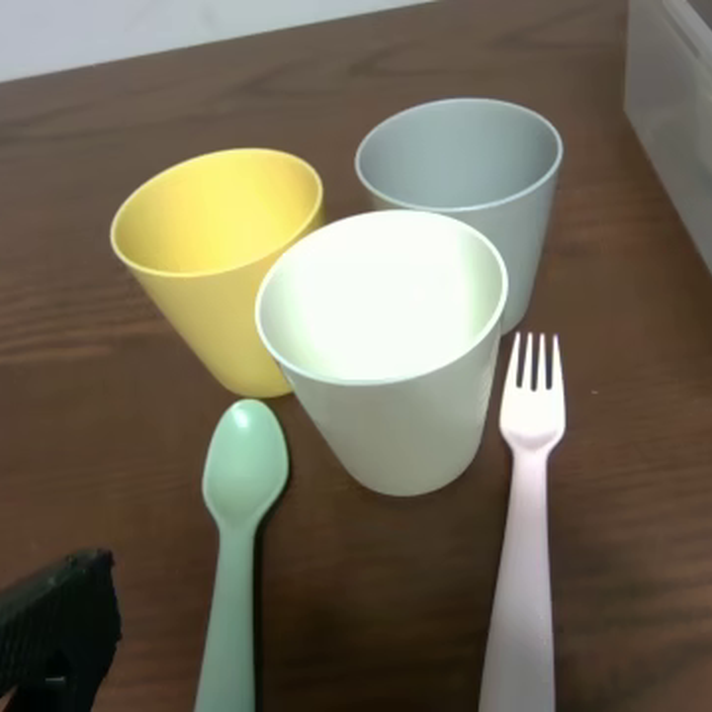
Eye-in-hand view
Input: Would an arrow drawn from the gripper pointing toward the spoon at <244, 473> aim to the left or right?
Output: left
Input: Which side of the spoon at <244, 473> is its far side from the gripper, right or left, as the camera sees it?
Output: left
